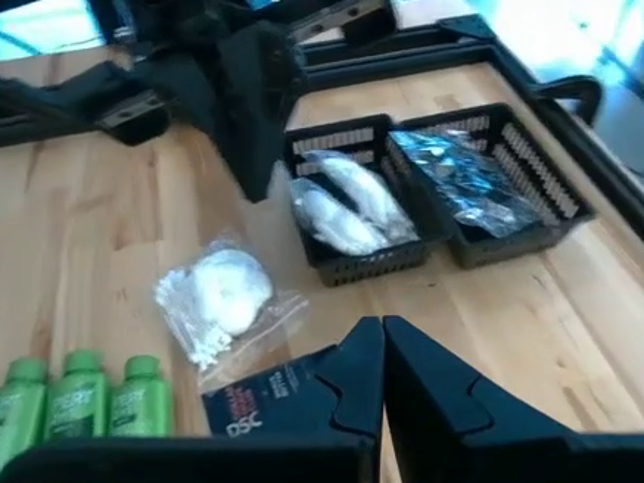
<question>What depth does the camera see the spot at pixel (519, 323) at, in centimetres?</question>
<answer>36.2</answer>
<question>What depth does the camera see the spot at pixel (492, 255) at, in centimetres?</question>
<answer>37.5</answer>
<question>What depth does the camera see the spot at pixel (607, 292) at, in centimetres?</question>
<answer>37.5</answer>
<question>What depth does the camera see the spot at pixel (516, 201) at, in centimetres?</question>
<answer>39.0</answer>
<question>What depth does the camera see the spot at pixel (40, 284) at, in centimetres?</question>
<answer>40.8</answer>
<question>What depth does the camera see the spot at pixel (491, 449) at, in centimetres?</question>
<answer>4.8</answer>
